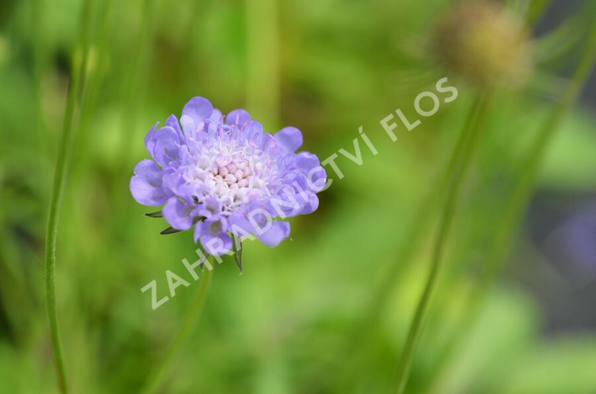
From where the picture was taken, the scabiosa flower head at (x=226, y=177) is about 8.4 inches away.
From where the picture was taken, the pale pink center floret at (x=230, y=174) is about 8.4 inches away.
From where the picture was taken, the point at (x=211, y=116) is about 8.4 inches away.
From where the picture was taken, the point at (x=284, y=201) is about 8.0 inches away.
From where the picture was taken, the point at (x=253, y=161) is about 8.6 inches away.
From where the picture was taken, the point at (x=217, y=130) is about 8.5 inches away.
